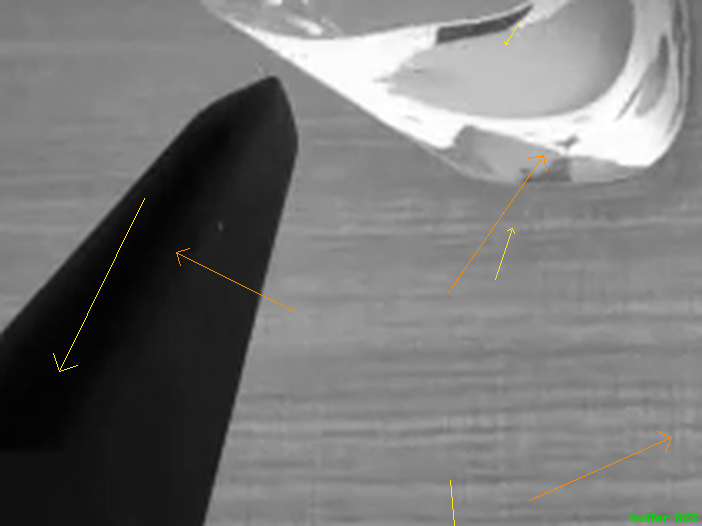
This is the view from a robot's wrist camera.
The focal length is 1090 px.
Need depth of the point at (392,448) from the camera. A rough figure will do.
Depth: 24 cm.

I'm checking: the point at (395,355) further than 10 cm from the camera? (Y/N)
Y

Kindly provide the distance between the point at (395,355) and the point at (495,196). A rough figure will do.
4 cm

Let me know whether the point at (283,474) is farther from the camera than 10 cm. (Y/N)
Y

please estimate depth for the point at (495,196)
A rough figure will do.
I'd say 24 cm.

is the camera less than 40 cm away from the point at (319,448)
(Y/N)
Y

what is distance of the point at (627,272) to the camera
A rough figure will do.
Its depth is about 22 cm.

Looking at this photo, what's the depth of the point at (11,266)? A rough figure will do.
It's about 27 cm away.

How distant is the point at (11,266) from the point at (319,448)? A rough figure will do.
It comes to 9 cm.

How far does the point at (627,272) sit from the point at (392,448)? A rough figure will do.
Estimated: 6 cm.

